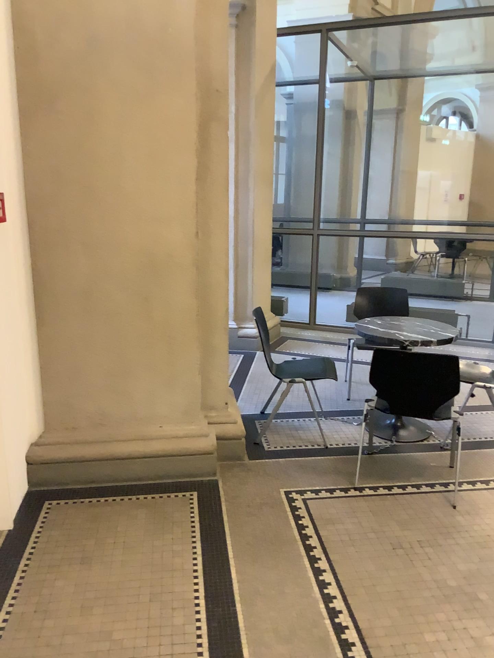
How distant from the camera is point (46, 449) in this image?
2.97 metres

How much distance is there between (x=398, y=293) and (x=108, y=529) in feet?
9.82

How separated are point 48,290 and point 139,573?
145cm

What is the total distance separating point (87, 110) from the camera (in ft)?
8.71

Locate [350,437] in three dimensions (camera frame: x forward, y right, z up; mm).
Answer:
(3580, 681, -755)

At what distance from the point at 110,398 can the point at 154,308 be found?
1.84ft

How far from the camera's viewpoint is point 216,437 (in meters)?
3.38

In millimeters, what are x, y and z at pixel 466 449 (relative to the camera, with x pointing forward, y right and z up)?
(3166, 1273, -743)

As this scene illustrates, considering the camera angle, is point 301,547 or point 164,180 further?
point 164,180

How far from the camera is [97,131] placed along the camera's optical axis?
2680 millimetres

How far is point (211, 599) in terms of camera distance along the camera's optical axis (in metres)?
2.15

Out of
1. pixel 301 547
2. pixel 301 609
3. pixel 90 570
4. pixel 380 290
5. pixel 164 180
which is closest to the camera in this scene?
pixel 301 609

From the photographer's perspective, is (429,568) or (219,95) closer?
(429,568)

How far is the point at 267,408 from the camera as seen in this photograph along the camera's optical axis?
13.0 ft

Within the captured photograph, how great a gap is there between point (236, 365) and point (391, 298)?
1446 mm

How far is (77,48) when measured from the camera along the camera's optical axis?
258cm

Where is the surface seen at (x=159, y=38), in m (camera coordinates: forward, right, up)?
(2.62, -0.41, 1.36)

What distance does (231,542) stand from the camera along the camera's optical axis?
2492 mm

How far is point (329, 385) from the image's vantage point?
442 centimetres

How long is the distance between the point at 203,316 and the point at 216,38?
1.46 m

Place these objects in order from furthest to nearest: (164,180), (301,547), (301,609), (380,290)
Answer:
(380,290), (164,180), (301,547), (301,609)

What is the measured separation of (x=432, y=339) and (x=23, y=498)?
2.48 meters

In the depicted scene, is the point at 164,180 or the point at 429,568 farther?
the point at 164,180
